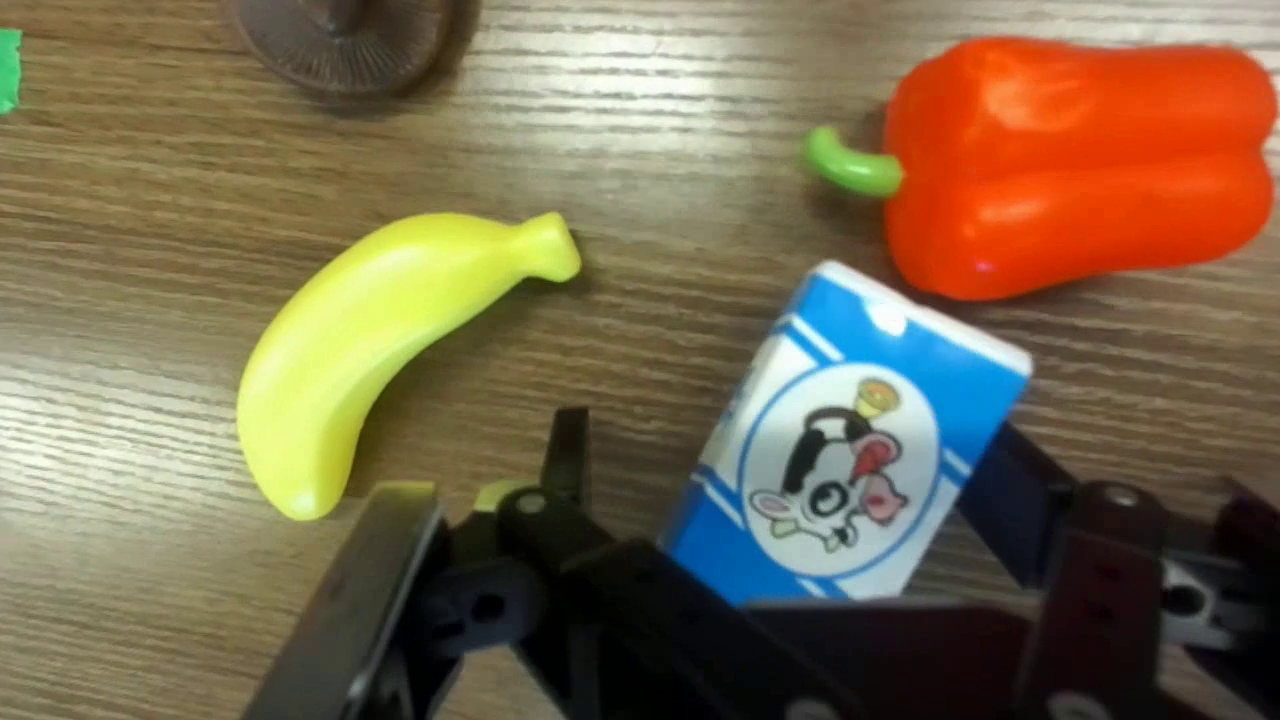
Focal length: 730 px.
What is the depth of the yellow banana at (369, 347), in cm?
17.6
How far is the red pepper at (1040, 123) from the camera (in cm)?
12.8
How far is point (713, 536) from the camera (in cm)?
13.4
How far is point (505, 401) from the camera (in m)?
0.186
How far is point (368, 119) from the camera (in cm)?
18.8
